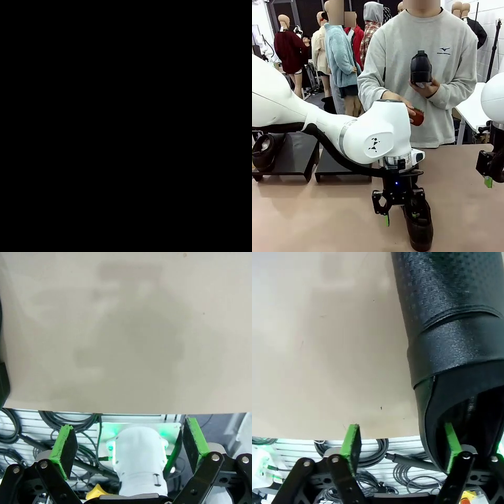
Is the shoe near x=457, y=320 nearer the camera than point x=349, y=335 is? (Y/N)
Y
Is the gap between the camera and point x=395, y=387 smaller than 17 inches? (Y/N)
Y
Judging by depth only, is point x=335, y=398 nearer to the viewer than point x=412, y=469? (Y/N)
Y
